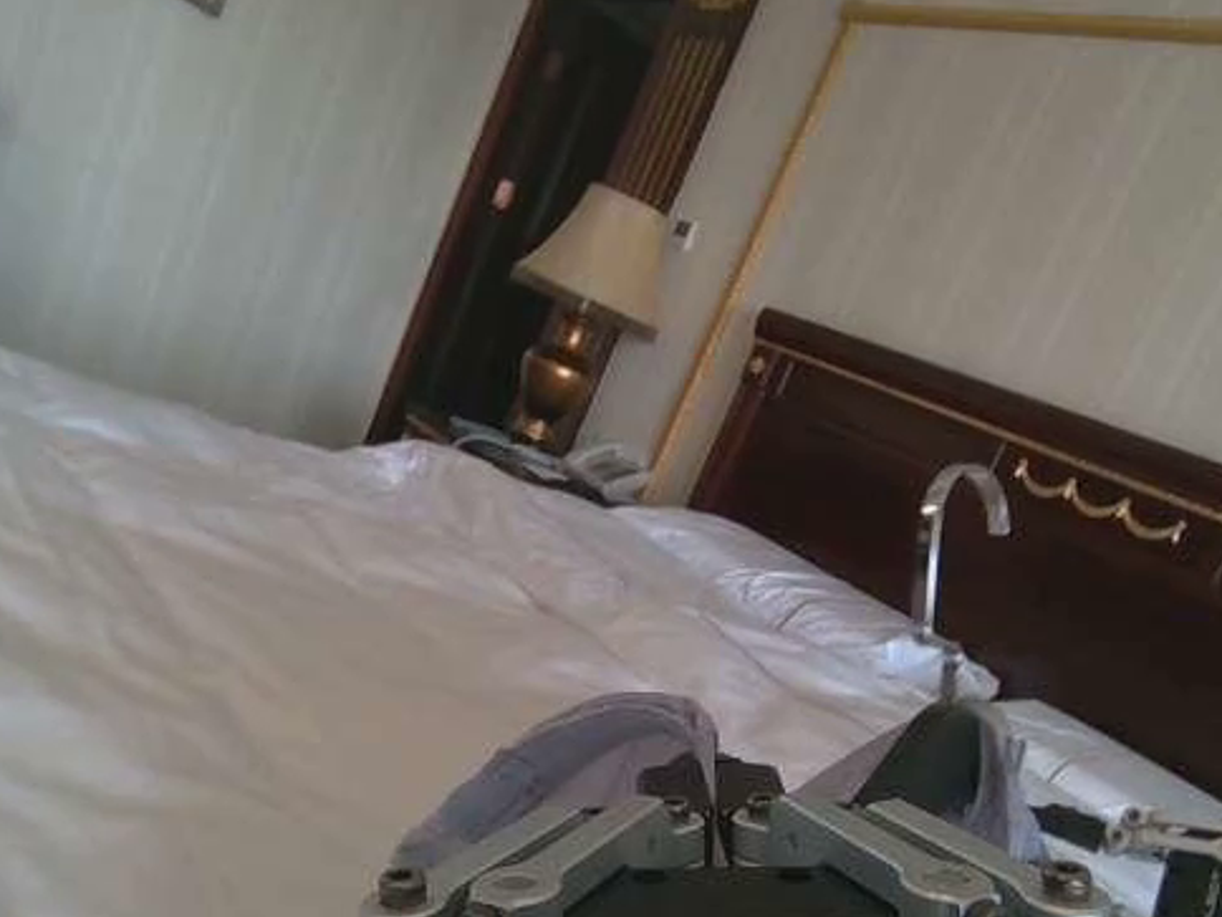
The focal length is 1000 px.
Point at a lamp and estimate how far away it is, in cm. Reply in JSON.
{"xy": [584, 276], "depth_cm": 263.6}
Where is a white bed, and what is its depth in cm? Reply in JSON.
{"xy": [114, 617], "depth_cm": 79.4}
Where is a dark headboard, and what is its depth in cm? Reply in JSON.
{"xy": [1152, 592], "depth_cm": 182.9}
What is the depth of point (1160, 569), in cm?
182.8
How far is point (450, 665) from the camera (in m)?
1.02
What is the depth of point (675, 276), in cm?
289.5
